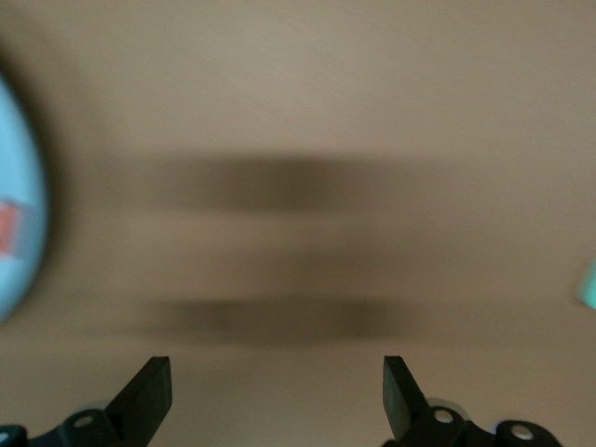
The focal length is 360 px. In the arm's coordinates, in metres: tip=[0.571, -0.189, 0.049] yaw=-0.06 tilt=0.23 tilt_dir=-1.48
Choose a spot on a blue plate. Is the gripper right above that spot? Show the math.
Blue plate: at (23, 196)
Where the gripper would land: (280, 301)
Error right in the image ≈ -0.127 m
Error up in the image ≈ 0.072 m
Image right, in the arm's axes = (cos(yaw), sin(yaw)) = (cos(-0.06), sin(-0.06)) = (0.998, -0.060)
Image up, in the arm's axes = (-sin(yaw), cos(yaw)) = (0.060, 0.998)
Move = error right * image right + error up * image up = -0.127 * (0.998, -0.060) + 0.072 * (0.060, 0.998) = (-0.122, 0.079) m
Target = tip + move = (0.571, -0.189) + (-0.122, 0.079) = (0.449, -0.110) m
Distance to move = sqrt((-0.122)^2 + 0.079^2) = 0.145 m
Lined up (within 0.02 m)? 0.145 >= 0.02, so no
